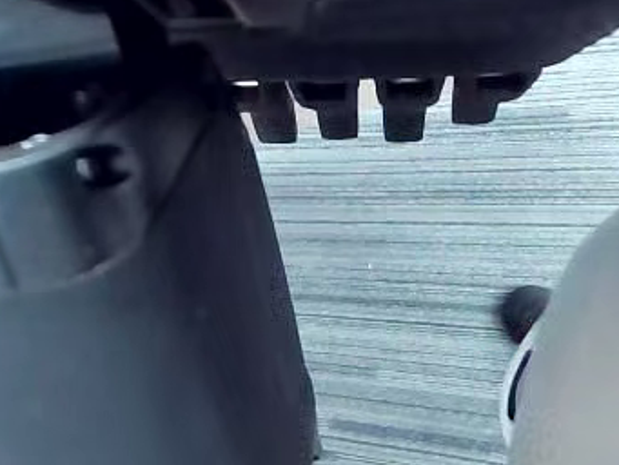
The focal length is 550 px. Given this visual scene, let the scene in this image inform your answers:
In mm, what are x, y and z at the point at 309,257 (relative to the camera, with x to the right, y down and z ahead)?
(1, 30, 695)

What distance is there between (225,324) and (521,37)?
4.9 centimetres

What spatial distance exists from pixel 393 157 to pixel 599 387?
616 mm

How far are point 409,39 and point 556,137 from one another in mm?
614

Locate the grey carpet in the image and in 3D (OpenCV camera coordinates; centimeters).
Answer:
[472,298], at (18.6, 7.5, 61.5)

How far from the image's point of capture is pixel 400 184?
66.6cm

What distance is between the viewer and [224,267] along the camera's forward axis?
0.214ft

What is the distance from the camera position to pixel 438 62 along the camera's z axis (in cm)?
7.0

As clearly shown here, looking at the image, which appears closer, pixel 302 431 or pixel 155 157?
pixel 155 157

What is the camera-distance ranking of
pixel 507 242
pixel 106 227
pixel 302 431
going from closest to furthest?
pixel 106 227, pixel 302 431, pixel 507 242

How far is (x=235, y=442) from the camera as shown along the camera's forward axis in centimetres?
6.9

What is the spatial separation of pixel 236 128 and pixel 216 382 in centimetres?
3.2

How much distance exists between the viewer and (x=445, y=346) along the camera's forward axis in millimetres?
618

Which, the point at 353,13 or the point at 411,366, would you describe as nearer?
the point at 353,13

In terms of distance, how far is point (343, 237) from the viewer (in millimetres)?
682

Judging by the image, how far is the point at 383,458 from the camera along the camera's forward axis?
2.053 feet

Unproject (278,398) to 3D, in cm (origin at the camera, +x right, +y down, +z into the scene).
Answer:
(-0.4, 2.3, 7.8)

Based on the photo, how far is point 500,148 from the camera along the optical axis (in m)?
0.628
